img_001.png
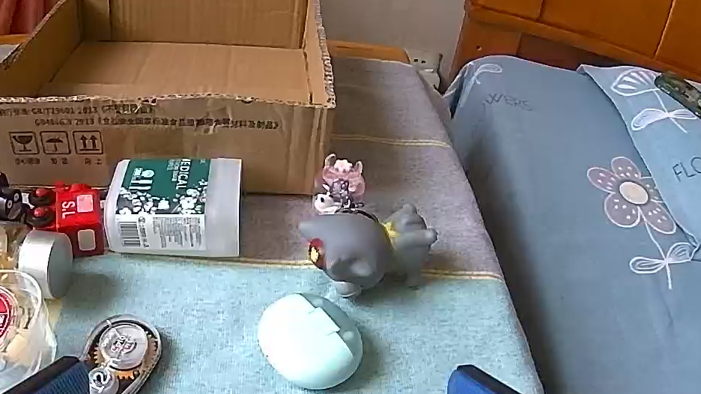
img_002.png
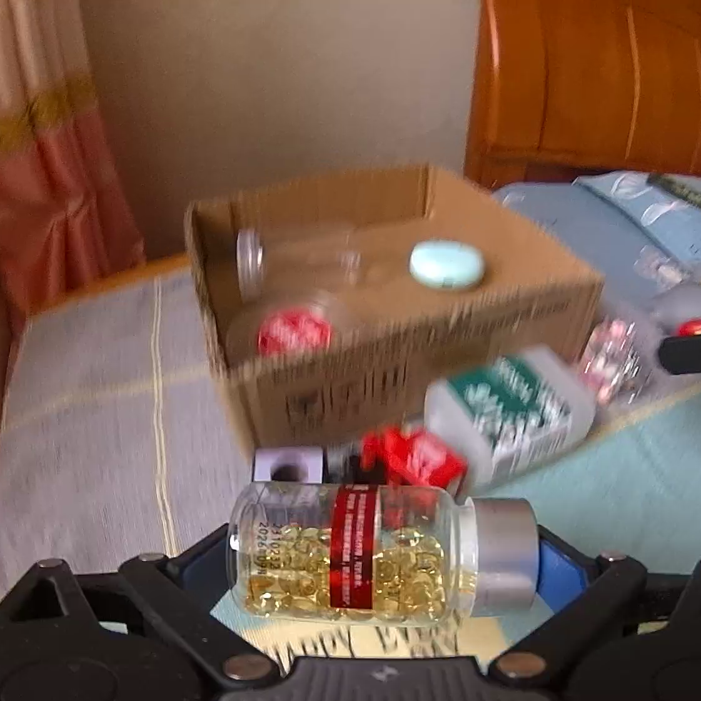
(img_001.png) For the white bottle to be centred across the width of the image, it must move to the right.
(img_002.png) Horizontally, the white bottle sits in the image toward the right.
